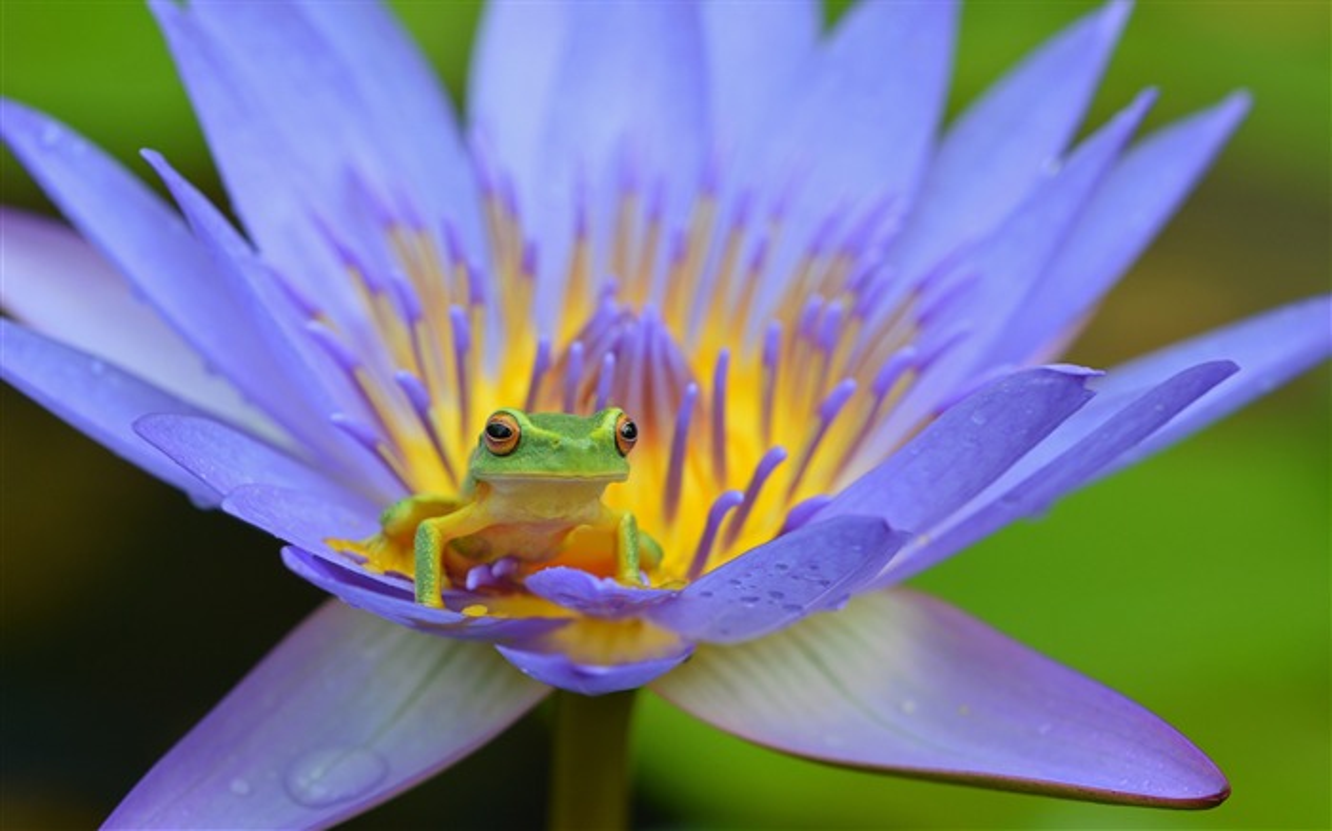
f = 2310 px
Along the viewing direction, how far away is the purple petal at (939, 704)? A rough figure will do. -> 20 centimetres
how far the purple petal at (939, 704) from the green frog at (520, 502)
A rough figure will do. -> 4 centimetres
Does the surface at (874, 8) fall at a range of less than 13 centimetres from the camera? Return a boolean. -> False
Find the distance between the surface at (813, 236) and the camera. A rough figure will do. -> 25 centimetres
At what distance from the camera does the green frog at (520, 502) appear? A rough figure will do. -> 19 centimetres
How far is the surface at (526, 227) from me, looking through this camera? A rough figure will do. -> 25 centimetres
